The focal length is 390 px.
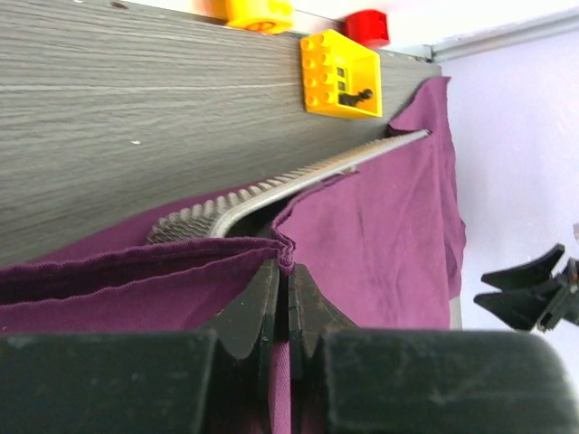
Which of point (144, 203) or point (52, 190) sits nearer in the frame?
point (52, 190)

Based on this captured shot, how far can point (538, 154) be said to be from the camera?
70.5 cm

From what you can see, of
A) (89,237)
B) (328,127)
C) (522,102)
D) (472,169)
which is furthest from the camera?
(472,169)

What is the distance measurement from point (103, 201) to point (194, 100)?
0.088 m

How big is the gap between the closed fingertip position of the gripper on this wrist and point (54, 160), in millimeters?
115

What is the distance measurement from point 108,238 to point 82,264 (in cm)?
3.4

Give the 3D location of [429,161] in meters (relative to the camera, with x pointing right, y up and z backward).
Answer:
(0.150, 0.060, -0.419)

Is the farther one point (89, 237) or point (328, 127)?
point (328, 127)

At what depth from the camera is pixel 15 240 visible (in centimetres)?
16.1

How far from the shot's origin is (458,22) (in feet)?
1.826

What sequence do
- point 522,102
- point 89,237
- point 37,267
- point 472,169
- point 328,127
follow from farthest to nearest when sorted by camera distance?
point 472,169
point 522,102
point 328,127
point 89,237
point 37,267

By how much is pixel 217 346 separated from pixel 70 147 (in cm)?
18.0

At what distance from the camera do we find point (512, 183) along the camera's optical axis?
2.433 ft

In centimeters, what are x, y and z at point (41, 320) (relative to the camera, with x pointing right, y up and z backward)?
(-9.6, -4.0, -14.9)

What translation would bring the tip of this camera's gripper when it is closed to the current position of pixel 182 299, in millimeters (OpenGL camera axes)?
(-39, -14, -5)

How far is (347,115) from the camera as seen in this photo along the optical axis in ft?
1.248

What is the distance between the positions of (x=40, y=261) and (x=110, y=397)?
167mm

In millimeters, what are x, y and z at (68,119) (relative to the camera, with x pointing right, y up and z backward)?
(-103, 45, -180)

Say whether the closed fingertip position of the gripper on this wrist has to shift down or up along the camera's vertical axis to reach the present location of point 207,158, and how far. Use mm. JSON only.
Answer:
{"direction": "up", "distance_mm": 56}

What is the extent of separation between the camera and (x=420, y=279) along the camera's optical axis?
0.441 m

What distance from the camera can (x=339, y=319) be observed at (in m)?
0.085

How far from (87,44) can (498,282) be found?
2.077 feet

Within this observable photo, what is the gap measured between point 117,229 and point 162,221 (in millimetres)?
22

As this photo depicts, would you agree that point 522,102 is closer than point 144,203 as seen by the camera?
No

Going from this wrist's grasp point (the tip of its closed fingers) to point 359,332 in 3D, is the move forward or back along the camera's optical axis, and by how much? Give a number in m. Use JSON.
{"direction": "back", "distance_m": 0.115}

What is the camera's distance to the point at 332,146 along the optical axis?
0.381 meters

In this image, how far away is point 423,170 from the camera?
1.377ft
